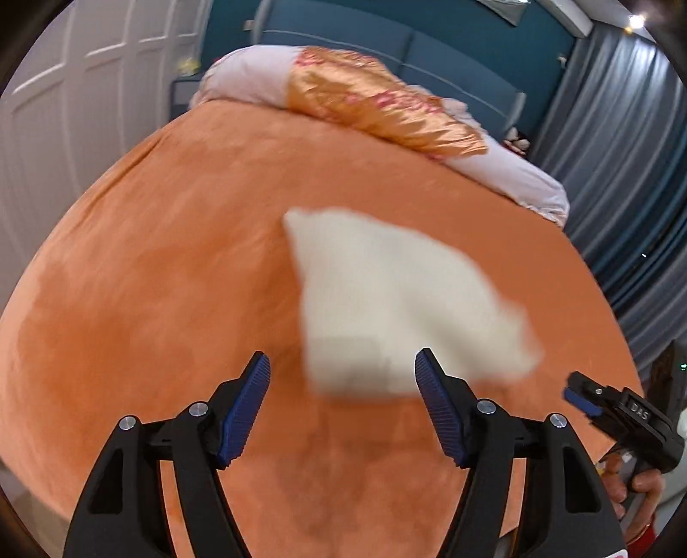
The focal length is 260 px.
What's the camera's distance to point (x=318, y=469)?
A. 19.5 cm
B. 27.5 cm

A. 19.5 cm

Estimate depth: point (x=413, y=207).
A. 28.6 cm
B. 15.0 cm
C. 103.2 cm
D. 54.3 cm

D. 54.3 cm

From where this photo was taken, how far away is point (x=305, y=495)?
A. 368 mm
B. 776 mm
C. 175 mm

C. 175 mm

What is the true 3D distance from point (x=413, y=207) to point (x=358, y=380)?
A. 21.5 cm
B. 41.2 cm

B. 41.2 cm

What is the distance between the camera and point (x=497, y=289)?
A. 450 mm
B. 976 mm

A. 450 mm

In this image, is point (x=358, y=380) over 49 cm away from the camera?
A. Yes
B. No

B. No

